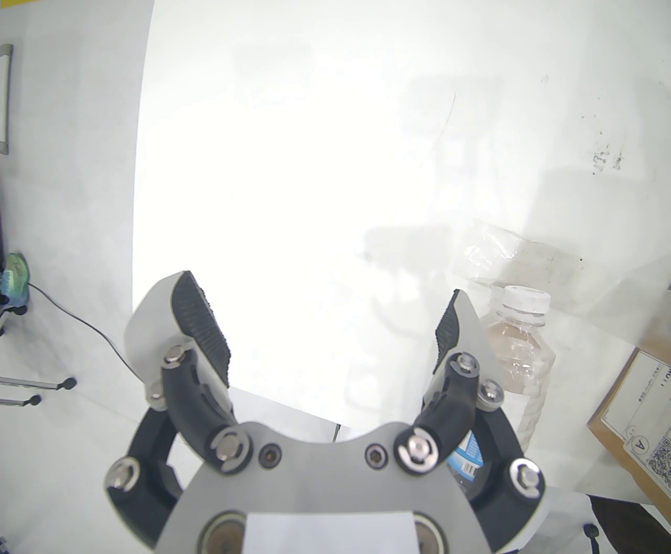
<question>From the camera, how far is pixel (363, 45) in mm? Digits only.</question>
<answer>185</answer>
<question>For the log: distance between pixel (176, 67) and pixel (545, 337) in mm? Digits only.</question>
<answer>414</answer>
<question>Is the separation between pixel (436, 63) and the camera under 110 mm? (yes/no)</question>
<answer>no</answer>
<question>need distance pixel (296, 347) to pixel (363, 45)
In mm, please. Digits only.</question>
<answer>272</answer>
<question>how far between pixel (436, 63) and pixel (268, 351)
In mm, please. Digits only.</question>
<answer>296</answer>
